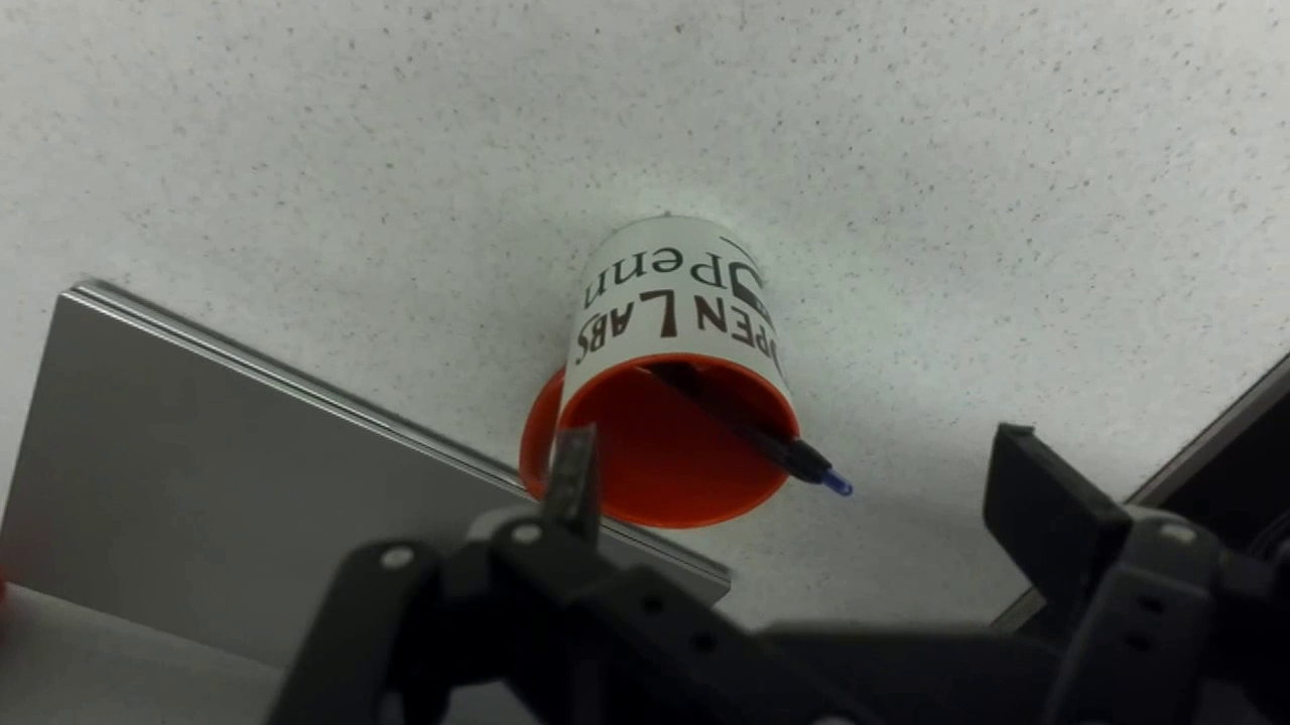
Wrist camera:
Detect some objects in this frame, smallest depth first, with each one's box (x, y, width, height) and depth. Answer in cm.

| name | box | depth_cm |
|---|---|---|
| black pen | [646, 362, 208, 133] | 24.7 |
| orange and white mug | [519, 216, 279, 312] | 26.3 |

